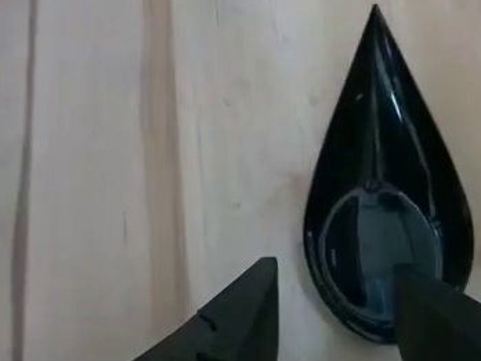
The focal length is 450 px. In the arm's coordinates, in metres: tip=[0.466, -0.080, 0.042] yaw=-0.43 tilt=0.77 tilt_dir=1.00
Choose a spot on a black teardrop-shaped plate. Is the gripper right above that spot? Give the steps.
Black teardrop-shaped plate: pixel (387, 219)
Going straight down, the gripper lands at: (331, 292)
Gap right in the picture ~ 0.015 m
Gap up in the picture ~ 0.019 m
Picture right, in the arm's axes = (cos(yaw), sin(yaw)) = (cos(-0.43), sin(-0.43)) = (0.909, -0.417)
Picture up, in the arm's axes = (-sin(yaw), cos(yaw)) = (0.417, 0.909)
Move = gap right * picture right + gap up * picture up = 0.015 * (0.909, -0.417) + 0.019 * (0.417, 0.909) = (0.022, 0.011) m
New position = tip + move = (0.466, -0.080) + (0.022, 0.011) = (0.488, -0.069) m
Length of the move = sqrt(0.022**2 + 0.011**2) = 0.025 m
Lined up (within 0.02 m)? 0.025 >= 0.02, so no
